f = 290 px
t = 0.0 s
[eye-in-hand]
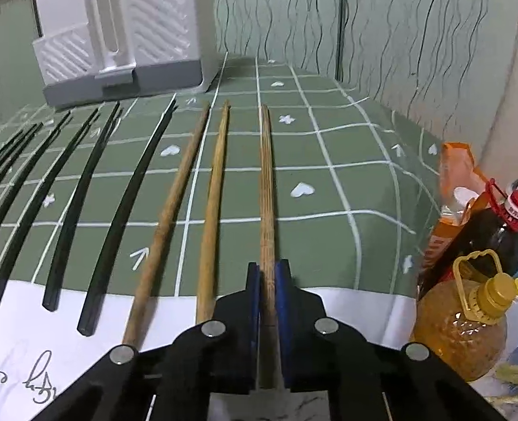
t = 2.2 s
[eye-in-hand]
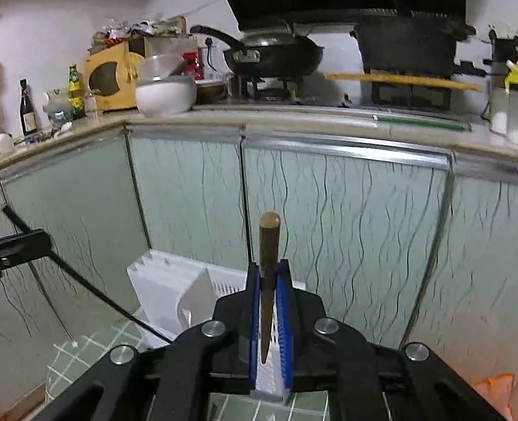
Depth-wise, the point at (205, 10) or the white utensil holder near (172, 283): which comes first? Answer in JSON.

{"value": "white utensil holder near (172, 283)"}

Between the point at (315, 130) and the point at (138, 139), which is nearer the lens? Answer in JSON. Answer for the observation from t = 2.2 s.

{"value": "point at (315, 130)"}

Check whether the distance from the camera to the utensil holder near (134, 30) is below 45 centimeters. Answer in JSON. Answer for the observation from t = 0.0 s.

{"value": true}

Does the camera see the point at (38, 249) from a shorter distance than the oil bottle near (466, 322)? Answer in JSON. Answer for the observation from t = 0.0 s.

{"value": true}

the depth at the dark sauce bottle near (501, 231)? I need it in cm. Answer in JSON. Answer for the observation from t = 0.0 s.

{"value_cm": 37}

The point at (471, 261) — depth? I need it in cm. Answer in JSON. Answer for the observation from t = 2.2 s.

{"value_cm": 46}

